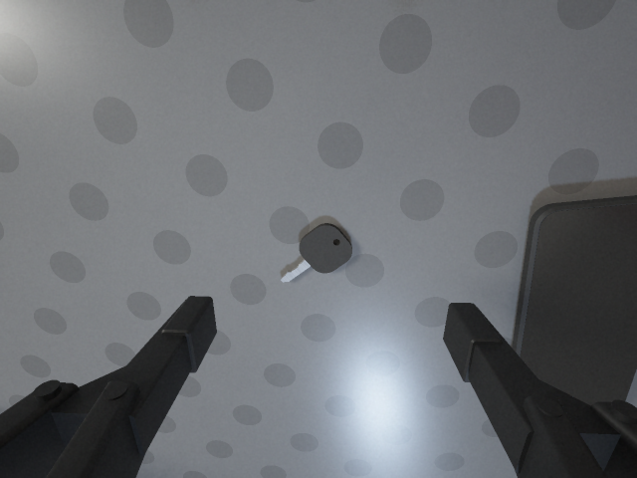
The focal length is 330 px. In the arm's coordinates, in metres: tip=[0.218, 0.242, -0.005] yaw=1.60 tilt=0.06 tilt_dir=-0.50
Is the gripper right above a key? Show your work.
Key: pixel (321, 251)
Spot straight below the gripper: (334, 228)
Gap right in the picture ~ -0.006 m
Gap up in the picture ~ -0.015 m
Picture right, in the arm's axes = (cos(yaw), sin(yaw)) = (cos(1.60), sin(1.60)) = (-0.029, 1.000)
Picture up, in the arm's axes = (-sin(yaw), cos(yaw)) = (-1.000, -0.029)
Move = gap right * picture right + gap up * picture up = -0.006 * (-0.029, 1.000) + (-0.015) * (-1.000, -0.029) = (0.015, -0.006) m
New position = tip + move = (0.218, 0.242) + (0.015, -0.006) = (0.233, 0.236) m
Length of the move = sqrt(0.015**2 + (-0.006)**2) = 0.016 m
Lined up (within 0.02 m)? 0.016 < 0.02, so yes
